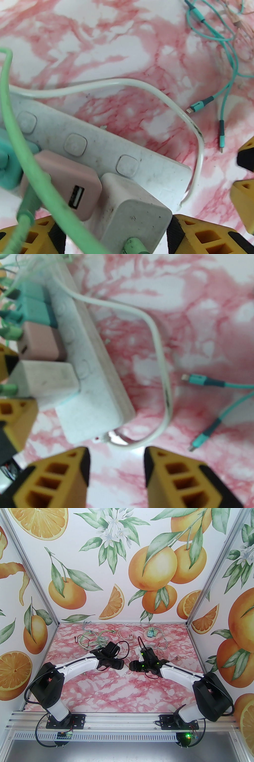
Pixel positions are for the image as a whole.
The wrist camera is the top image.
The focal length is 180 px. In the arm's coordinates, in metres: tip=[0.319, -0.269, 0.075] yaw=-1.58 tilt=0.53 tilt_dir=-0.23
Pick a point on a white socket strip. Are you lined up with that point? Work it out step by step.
White socket strip: pixel (99, 137)
Spot straight below the gripper: (105, 218)
Error right in the image ≈ 0.000 m
Error up in the image ≈ 0.047 m
Image right, in the arm's axes = (cos(yaw), sin(yaw)) = (cos(-1.58), sin(-1.58)) = (-0.009, -1.000)
Image up, in the arm's axes = (-sin(yaw), cos(yaw)) = (1.000, -0.009)
Move = error right × image right + error up × image up = 0.000 × (-0.009, -1.000) + 0.047 × (1.000, -0.009) = (0.047, 0.000) m
Goal = tip + move = (0.319, -0.269) + (0.047, 0.000) = (0.366, -0.269) m
Distance to move = √(0.047² + 0.000²) = 0.047 m
Lined up (within 0.02 m)? 0.047 ≥ 0.02, so no
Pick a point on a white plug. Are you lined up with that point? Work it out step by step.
White plug: pixel (133, 209)
Spot straight below the gripper: (105, 218)
Error right in the image ≈ 0.010 m
Error up in the image ≈ 0.012 m
Image right, in the arm's axes = (cos(yaw), sin(yaw)) = (cos(-1.58), sin(-1.58)) = (-0.009, -1.000)
Image up, in the arm's axes = (-sin(yaw), cos(yaw)) = (1.000, -0.009)
Move = error right × image right + error up × image up = 0.010 × (-0.009, -1.000) + 0.012 × (1.000, -0.009) = (0.012, -0.010) m
Goal = tip + move = (0.319, -0.269) + (0.012, -0.010) = (0.331, -0.279) m
Distance to move = √(0.012² + (-0.010)²) = 0.016 m
Lined up (within 0.02 m)? 0.016 < 0.02, so yes
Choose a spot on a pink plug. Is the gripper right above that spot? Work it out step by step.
Pink plug: pixel (68, 174)
Spot straight below the gripper: (105, 218)
Error right in the image ≈ -0.019 m
Error up in the image ≈ 0.027 m
Image right, in the arm's axes = (cos(yaw), sin(yaw)) = (cos(-1.58), sin(-1.58)) = (-0.009, -1.000)
Image up, in the arm's axes = (-sin(yaw), cos(yaw)) = (1.000, -0.009)
Move = error right × image right + error up × image up = -0.019 × (-0.009, -1.000) + 0.027 × (1.000, -0.009) = (0.027, 0.019) m
Goal = tip + move = (0.319, -0.269) + (0.027, 0.019) = (0.346, -0.250) m
Distance to move = √(0.027² + 0.019²) = 0.033 m
Lined up (within 0.02 m)? 0.033 ≥ 0.02, so no
